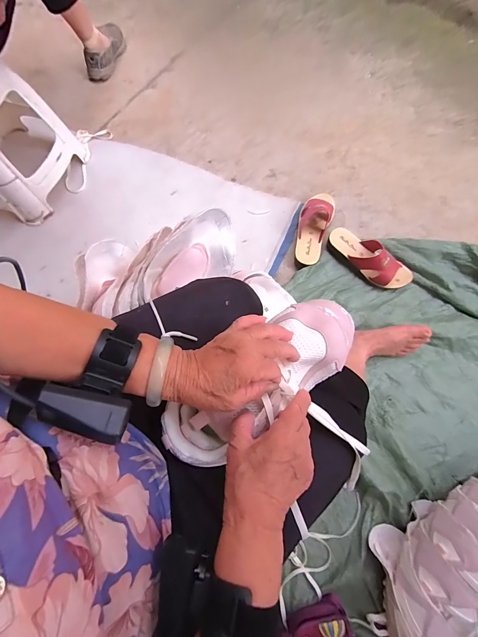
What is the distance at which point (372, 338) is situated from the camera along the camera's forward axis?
68.0 centimetres

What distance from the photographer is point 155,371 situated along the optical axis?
27.6 centimetres

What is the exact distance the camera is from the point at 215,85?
103.5 centimetres

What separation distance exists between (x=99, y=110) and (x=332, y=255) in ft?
2.72

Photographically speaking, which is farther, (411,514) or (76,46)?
(76,46)

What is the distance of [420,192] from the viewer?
2.910ft

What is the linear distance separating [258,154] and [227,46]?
513 millimetres

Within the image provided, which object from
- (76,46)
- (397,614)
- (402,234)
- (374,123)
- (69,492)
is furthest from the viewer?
(76,46)

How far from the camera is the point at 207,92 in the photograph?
1.02m

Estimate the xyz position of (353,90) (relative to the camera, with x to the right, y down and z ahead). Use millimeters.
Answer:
(367, -729, 997)

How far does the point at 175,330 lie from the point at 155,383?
0.365 feet

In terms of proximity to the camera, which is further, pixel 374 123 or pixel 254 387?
pixel 374 123

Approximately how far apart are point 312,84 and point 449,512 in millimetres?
1204

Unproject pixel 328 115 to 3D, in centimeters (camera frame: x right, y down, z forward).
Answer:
(27.6, -62.8, 96.4)

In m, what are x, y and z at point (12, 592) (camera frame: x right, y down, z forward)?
(-0.117, 0.141, 0.160)

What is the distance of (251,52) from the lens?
1082 millimetres

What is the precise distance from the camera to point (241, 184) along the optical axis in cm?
90.0

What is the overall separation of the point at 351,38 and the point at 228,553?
1.46 m

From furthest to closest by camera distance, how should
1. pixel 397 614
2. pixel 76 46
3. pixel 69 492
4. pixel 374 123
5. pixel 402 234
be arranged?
1. pixel 76 46
2. pixel 374 123
3. pixel 402 234
4. pixel 397 614
5. pixel 69 492

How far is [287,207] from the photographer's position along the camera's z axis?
866 millimetres

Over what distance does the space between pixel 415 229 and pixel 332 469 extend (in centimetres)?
72.8

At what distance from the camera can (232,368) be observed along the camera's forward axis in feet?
0.93
